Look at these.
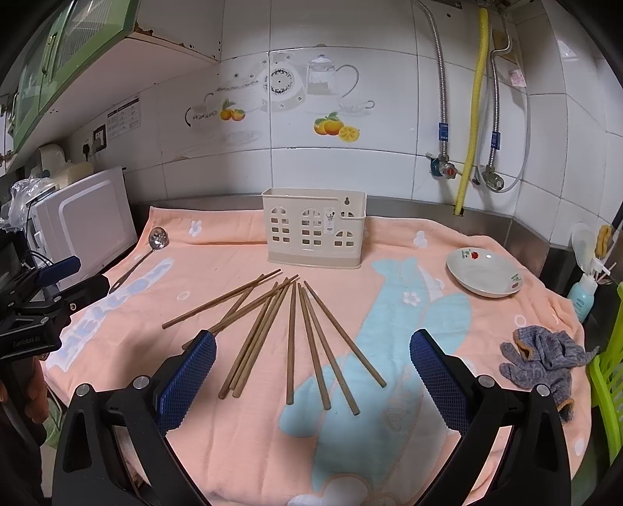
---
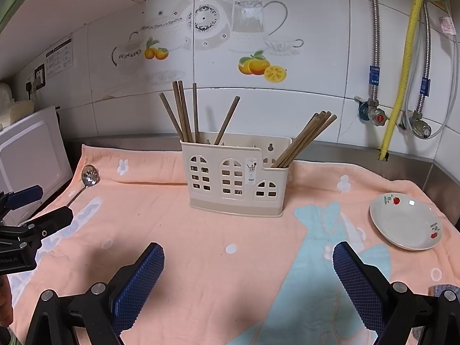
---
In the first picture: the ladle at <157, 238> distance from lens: 55.9 centimeters
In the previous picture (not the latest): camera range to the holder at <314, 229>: 44.1 centimeters
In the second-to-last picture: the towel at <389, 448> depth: 17.7 centimeters
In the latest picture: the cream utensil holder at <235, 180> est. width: 19.0 centimeters
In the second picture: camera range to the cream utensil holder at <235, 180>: 37.1 centimeters
